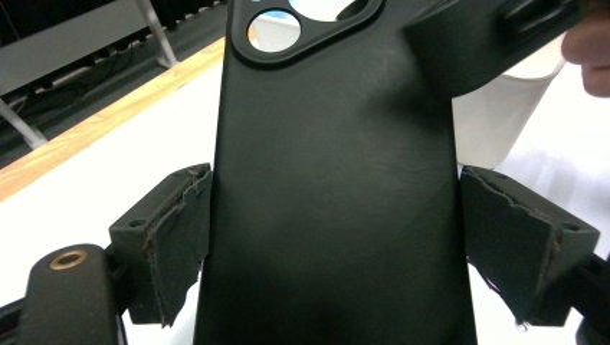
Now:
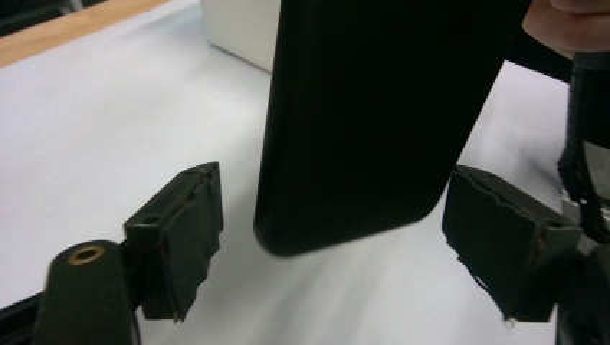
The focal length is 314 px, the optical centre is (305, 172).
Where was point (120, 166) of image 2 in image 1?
hidden
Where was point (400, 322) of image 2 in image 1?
out of view
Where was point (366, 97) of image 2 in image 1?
moved
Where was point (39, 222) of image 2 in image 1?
hidden
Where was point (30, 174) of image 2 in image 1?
hidden
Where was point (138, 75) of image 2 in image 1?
[210, 127]
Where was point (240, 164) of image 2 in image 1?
hidden
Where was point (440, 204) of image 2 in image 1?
hidden
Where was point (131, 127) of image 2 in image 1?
hidden
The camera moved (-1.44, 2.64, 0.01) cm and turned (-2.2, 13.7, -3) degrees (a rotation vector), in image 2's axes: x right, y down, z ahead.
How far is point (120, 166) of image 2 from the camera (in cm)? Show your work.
Same point in image 1: hidden, so can't triangulate
Depth ~ 24.0 cm
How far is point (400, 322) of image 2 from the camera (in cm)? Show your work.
Same point in image 1: out of view, so can't triangulate
Depth ~ 18.9 cm
